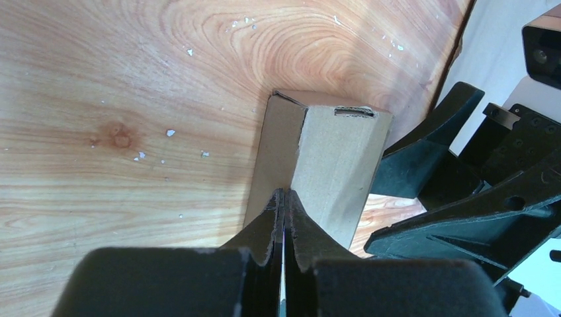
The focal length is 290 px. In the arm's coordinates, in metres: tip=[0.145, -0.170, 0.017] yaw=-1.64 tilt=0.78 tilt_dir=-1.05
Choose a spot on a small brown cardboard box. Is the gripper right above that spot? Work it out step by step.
Small brown cardboard box: at (324, 132)
Going straight down, the gripper lands at: (264, 181)
Error right in the image: about 0.024 m
Error up in the image: about 0.030 m
Image right, in the arm's axes = (cos(yaw), sin(yaw)) = (cos(-1.64), sin(-1.64)) = (-0.069, -0.998)
Image up, in the arm's axes = (-sin(yaw), cos(yaw)) = (0.998, -0.069)
Move = error right * image right + error up * image up = 0.024 * (-0.069, -0.998) + 0.030 * (0.998, -0.069) = (0.028, -0.026) m
New position = tip + move = (0.145, -0.170) + (0.028, -0.026) = (0.173, -0.196) m
Length of the move = sqrt(0.028^2 + (-0.026)^2) = 0.038 m
Lined up (within 0.02 m)? 0.038 >= 0.02, so no
